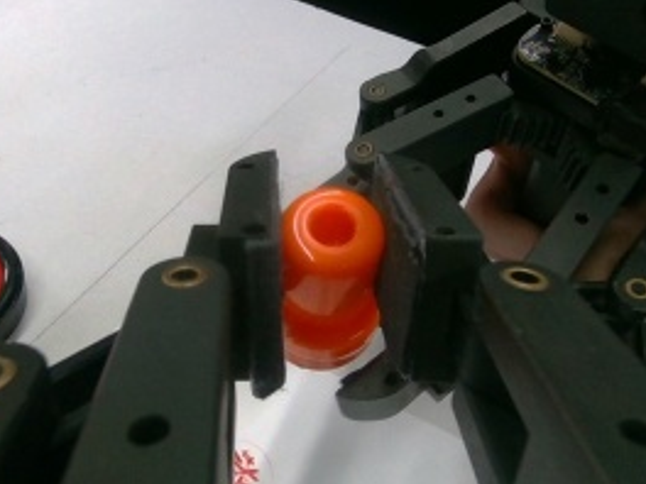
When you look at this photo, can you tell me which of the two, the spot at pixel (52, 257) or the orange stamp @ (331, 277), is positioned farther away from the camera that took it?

the spot at pixel (52, 257)

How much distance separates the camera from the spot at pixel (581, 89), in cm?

14.4 centimeters

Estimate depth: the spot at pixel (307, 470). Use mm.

176 millimeters

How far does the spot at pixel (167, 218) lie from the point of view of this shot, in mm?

246 millimeters

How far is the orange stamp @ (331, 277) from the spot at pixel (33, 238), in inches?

6.9 inches

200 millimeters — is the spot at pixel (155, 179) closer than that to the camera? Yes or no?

no

